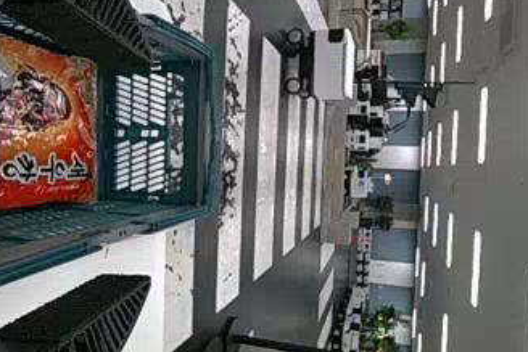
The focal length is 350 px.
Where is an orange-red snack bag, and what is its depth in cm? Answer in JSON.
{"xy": [49, 132], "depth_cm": 33.7}
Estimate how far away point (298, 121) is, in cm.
451.8
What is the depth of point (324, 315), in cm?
754.8
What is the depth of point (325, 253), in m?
7.293
